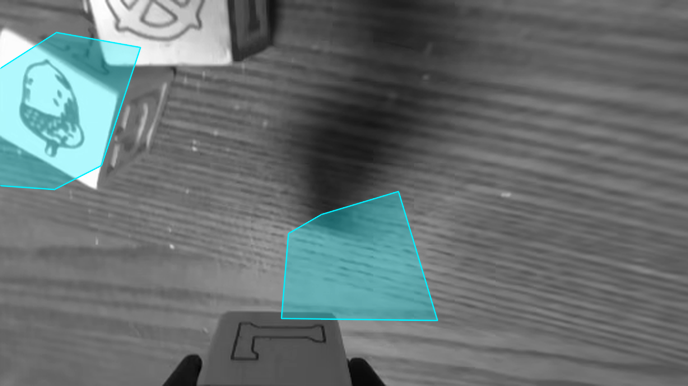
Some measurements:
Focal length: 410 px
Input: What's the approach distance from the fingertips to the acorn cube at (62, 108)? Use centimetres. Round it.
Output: 3 centimeters more.
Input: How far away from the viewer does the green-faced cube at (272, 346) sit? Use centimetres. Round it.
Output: Roughly 9 centimeters.
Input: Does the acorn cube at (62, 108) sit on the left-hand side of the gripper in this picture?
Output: Yes.
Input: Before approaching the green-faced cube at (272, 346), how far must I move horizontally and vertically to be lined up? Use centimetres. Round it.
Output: Needs 0 centimeters left and 1 centimeter up to point at the green-faced cube at (272, 346).
